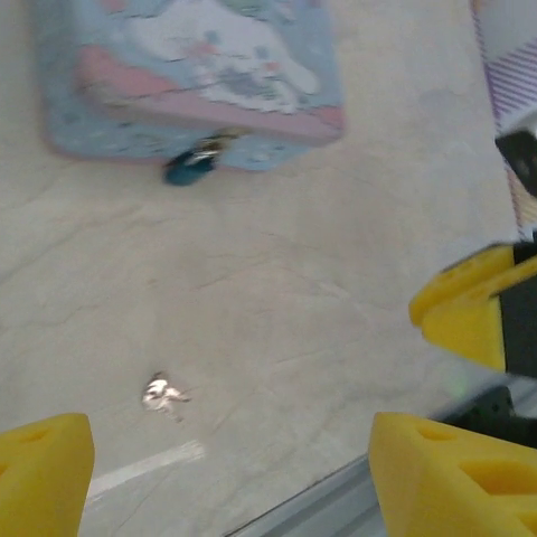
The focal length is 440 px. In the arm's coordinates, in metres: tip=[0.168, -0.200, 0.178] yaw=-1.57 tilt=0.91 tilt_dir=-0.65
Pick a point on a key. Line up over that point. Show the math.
Key: pixel (165, 392)
Spot straight below the gripper: (28, 399)
Offset right in the picture: about 0.076 m
Offset up in the picture: about 0.001 m
Picture right, in the arm's axes = (cos(yaw), sin(yaw)) = (cos(-1.57), sin(-1.57)) = (0.001, -1.000)
Picture up, in the arm's axes = (-sin(yaw), cos(yaw)) = (1.000, 0.001)
Move = offset right * picture right + offset up * picture up = 0.076 * (0.001, -1.000) + 0.001 * (1.000, 0.001) = (0.001, -0.076) m
New position = tip + move = (0.168, -0.200) + (0.001, -0.076) = (0.169, -0.276) m
Length of the move = sqrt(0.001^2 + (-0.076)^2) = 0.076 m
Lined up to begin with (within 0.02 m)? 0.076 >= 0.02, so no
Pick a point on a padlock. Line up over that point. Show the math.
Padlock: pixel (195, 167)
Spot straight below the gripper: (28, 399)
Offset right in the picture: about 0.075 m
Offset up in the picture: about 0.134 m
Picture right, in the arm's axes = (cos(yaw), sin(yaw)) = (cos(-1.57), sin(-1.57)) = (0.001, -1.000)
Picture up, in the arm's axes = (-sin(yaw), cos(yaw)) = (1.000, 0.001)
Move = offset right * picture right + offset up * picture up = 0.075 * (0.001, -1.000) + 0.134 * (1.000, 0.001) = (0.134, -0.075) m
New position = tip + move = (0.168, -0.200) + (0.134, -0.075) = (0.302, -0.275) m
Length of the move = sqrt(0.134^2 + (-0.075)^2) = 0.154 m
Lined up to begin with (within 0.02 m)? 0.154 >= 0.02, so no
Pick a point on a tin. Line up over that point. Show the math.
Tin: pixel (189, 67)
Spot straight below the gripper: (28, 399)
Offset right in the picture: about 0.040 m
Offset up in the picture: about 0.158 m
Picture right, in the arm's axes = (cos(yaw), sin(yaw)) = (cos(-1.57), sin(-1.57)) = (0.001, -1.000)
Picture up, in the arm's axes = (-sin(yaw), cos(yaw)) = (1.000, 0.001)
Move = offset right * picture right + offset up * picture up = 0.040 * (0.001, -1.000) + 0.158 * (1.000, 0.001) = (0.158, -0.040) m
New position = tip + move = (0.168, -0.200) + (0.158, -0.040) = (0.326, -0.240) m
Length of the move = sqrt(0.158^2 + (-0.040)^2) = 0.163 m
Lined up to begin with (within 0.02 m)? 0.163 >= 0.02, so no
